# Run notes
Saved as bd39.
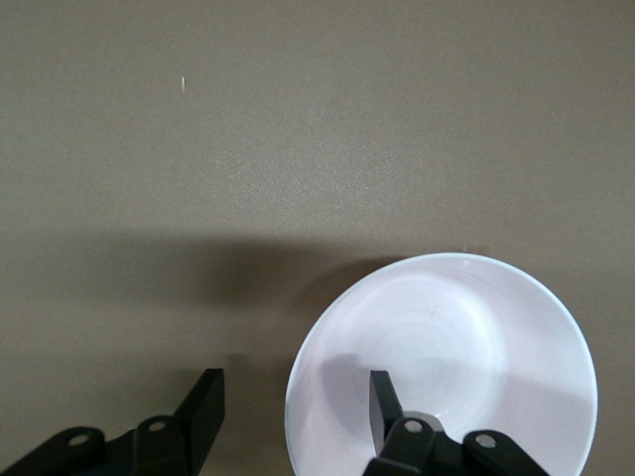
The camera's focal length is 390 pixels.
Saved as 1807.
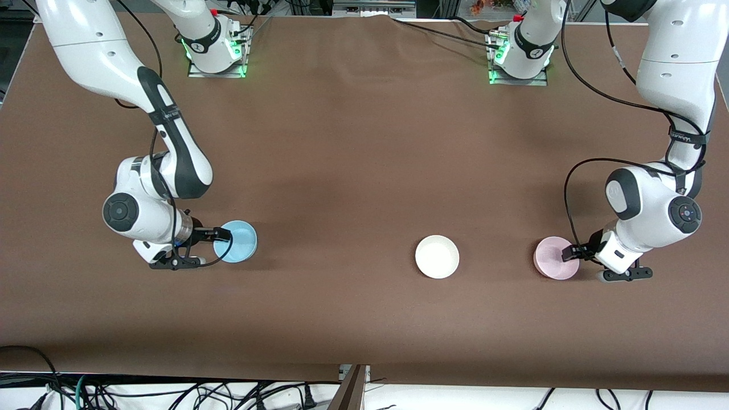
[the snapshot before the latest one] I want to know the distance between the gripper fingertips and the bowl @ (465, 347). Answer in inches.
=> around 3.3 inches
